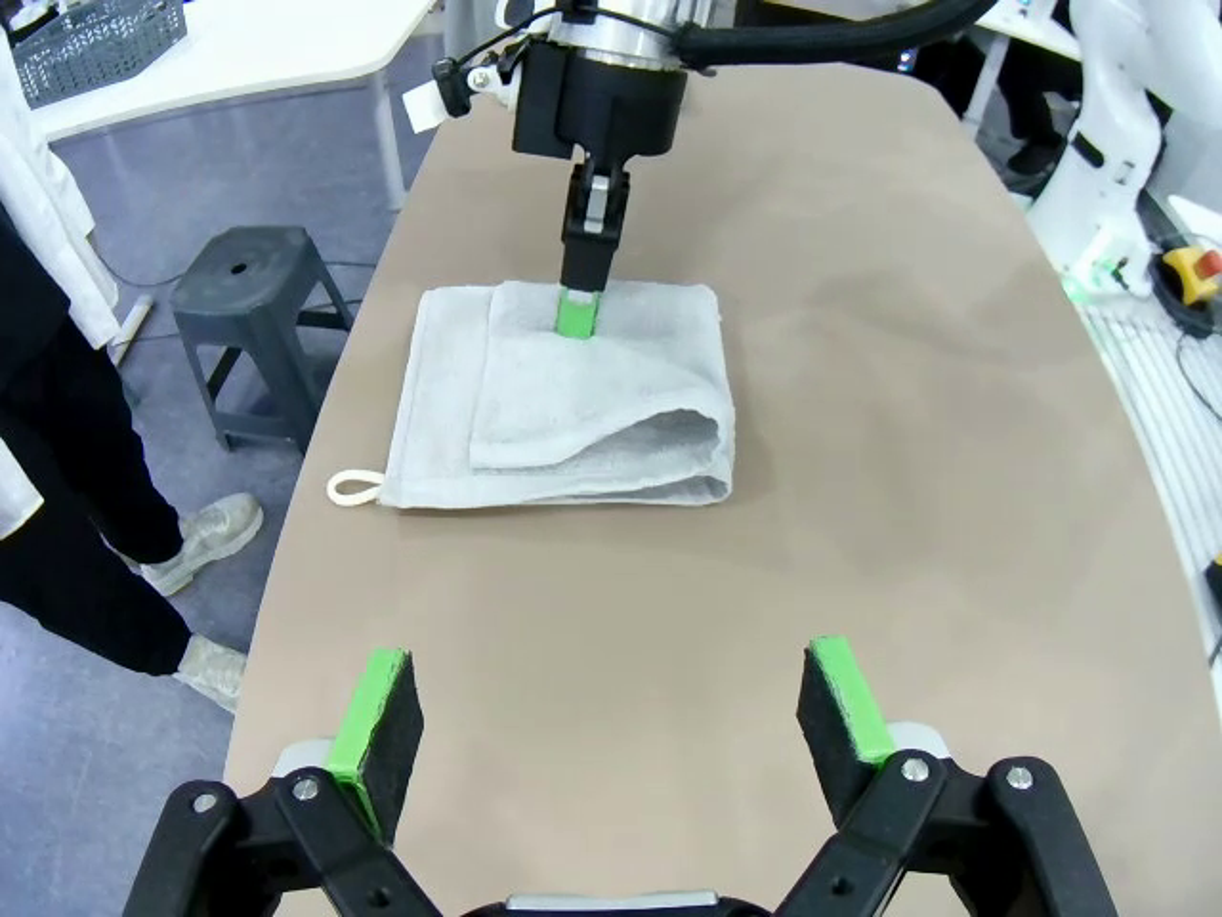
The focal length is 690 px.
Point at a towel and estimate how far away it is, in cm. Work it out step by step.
Position in the image: (520, 411)
Endpoints: (403, 395), (730, 395)
Size in the image = 730 - 403 = 327 px
Real size ≈ 20.1 cm
Distance = focal length · real size / size in the image = 690 · 20.1 / 327 = 42.4 cm
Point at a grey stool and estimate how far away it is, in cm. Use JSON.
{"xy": [239, 297], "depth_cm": 113.4}
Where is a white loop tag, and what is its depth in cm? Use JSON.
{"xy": [354, 476], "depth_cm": 38.9}
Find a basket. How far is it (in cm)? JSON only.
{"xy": [104, 39], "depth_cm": 72.8}
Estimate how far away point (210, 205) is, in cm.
203.6
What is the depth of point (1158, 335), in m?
0.717
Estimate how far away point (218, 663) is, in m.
1.041
